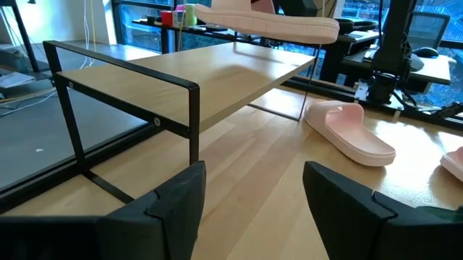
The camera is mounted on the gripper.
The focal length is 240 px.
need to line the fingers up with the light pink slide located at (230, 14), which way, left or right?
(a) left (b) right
a

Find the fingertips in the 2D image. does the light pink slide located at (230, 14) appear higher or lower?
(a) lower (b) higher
b

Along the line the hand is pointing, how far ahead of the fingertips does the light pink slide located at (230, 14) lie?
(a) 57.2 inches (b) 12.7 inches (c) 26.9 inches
b

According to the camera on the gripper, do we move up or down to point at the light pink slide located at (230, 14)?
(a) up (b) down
a

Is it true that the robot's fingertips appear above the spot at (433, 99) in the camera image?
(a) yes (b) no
b

